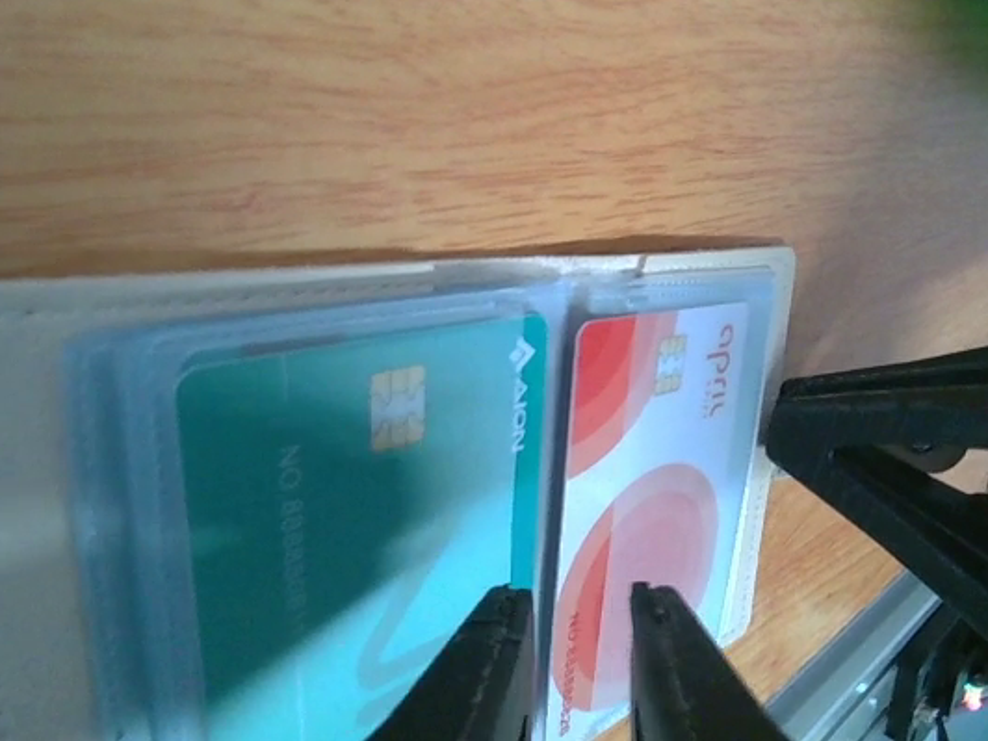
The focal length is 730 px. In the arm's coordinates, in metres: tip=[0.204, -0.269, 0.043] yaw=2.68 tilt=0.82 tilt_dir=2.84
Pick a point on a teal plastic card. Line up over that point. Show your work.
Teal plastic card: pixel (363, 474)
Spot straight below the gripper: (461, 547)
Error right in the image ≈ -0.014 m
Error up in the image ≈ 0.017 m
Image right, in the arm's axes = (cos(yaw), sin(yaw)) = (cos(2.68), sin(2.68)) = (-0.895, 0.445)
Image up, in the arm's axes = (-sin(yaw), cos(yaw)) = (-0.445, -0.895)
Move = error right × image right + error up × image up = -0.014 × (-0.895, 0.445) + 0.017 × (-0.445, -0.895) = (0.005, -0.021) m
New position = tip + move = (0.204, -0.269) + (0.005, -0.021) = (0.209, -0.290) m
Distance to move = √(0.005² + (-0.021)²) = 0.022 m
Lined up to begin with (within 0.02 m)? 0.022 ≥ 0.02, so no
